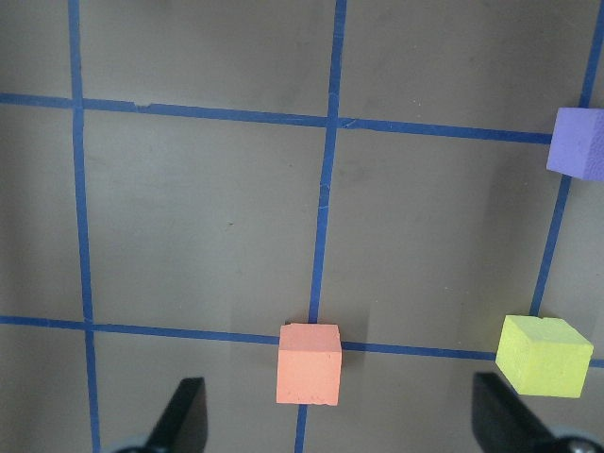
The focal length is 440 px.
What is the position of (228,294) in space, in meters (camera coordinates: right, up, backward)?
(-0.081, -0.074, -0.473)

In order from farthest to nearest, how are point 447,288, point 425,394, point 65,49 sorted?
point 425,394 → point 447,288 → point 65,49

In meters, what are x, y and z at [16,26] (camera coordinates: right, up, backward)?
(-0.266, 0.185, -0.403)

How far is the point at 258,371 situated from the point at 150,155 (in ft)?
0.862

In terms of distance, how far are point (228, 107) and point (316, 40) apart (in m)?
0.103

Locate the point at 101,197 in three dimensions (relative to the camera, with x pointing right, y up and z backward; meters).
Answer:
(-0.206, 0.029, -0.446)

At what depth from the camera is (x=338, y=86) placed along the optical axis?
415 millimetres

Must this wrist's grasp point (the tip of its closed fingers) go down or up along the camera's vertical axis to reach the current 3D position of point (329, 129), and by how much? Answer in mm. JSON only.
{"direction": "up", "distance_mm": 152}

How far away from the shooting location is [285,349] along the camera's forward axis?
423 millimetres

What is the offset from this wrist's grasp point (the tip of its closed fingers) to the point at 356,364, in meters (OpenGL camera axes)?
(0.047, -0.098, -0.333)

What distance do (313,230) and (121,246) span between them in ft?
0.663

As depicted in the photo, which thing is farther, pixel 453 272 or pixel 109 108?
pixel 453 272

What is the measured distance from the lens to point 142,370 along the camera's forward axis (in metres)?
0.499

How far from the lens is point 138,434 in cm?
52.2

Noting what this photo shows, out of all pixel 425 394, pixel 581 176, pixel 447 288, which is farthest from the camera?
pixel 425 394

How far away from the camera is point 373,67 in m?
0.410

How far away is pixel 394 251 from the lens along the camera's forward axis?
1.503 ft

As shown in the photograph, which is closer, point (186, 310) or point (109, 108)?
point (109, 108)

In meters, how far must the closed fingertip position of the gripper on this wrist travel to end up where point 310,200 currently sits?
0.297

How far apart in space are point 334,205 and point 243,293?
0.137m

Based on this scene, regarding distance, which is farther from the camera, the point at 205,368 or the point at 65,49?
the point at 205,368

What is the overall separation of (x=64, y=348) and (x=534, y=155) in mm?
541

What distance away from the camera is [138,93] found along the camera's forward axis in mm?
419

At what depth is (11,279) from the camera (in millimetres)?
471

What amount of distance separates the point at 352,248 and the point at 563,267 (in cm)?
22.4

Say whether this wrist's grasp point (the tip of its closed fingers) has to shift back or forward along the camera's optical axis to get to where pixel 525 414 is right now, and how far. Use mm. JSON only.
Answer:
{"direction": "back", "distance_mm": 44}

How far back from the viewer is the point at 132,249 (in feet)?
1.511
